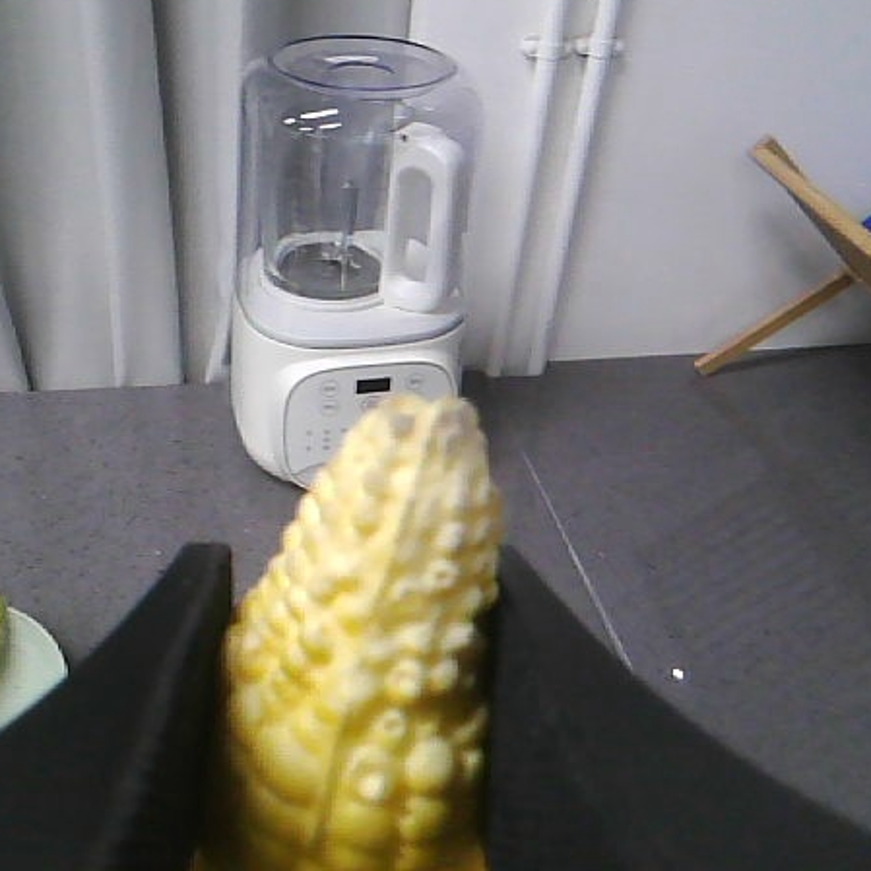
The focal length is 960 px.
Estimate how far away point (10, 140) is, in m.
0.86
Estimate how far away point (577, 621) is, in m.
0.09
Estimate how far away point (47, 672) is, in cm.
66.0
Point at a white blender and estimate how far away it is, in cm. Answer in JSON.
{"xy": [328, 239], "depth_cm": 79.1}
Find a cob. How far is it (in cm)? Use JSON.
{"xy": [355, 714], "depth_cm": 8.2}
